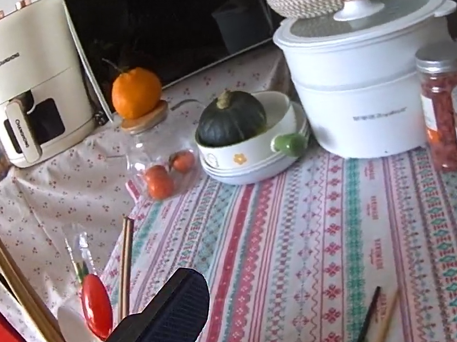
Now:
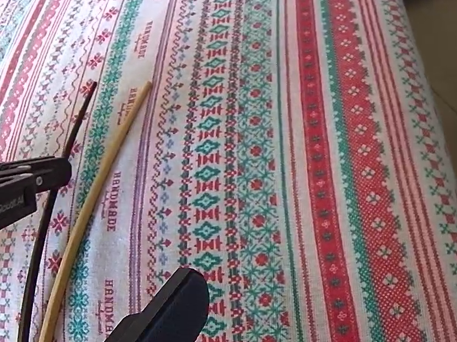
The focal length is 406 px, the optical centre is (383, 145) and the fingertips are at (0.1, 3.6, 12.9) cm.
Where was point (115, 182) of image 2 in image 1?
out of view
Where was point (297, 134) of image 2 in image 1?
out of view
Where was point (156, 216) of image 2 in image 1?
out of view
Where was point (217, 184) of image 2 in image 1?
out of view
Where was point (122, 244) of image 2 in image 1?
out of view
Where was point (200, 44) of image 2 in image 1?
[433, 258]
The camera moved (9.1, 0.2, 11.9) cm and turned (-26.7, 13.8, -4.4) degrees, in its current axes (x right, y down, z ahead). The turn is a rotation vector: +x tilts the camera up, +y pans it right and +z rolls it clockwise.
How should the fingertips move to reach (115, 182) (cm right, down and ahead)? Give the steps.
Same point in image 1: out of view, so can't triangulate
Estimated depth ~ 22.2 cm
Right of the camera ~ -17.5 cm
Down from the camera ~ 2.4 cm
Offset = (right, down, depth) - fingertips = (-17.5, 2.4, 22.2) - (0.1, 3.6, 12.9) = (-17.6, -1.2, 9.3) cm
Would closing now pinch that exact spot? no
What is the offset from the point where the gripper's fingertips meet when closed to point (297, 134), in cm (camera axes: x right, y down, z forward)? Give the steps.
Same point in image 1: out of view, so can't triangulate
Estimated depth ~ 24.0 cm
Right of the camera = (x - centre x) * depth / focal length = (297 - 383) * 24.0 / 406 = -5.1 cm
Down from the camera = (y - centre y) * depth / focal length = (134 - 145) * 24.0 / 406 = -0.7 cm
Offset = (right, down, depth) - fingertips = (-5.1, -0.7, 24.0) - (0.1, 3.6, 12.9) = (-5.2, -4.3, 11.1) cm
Would closing now pinch that exact spot? no
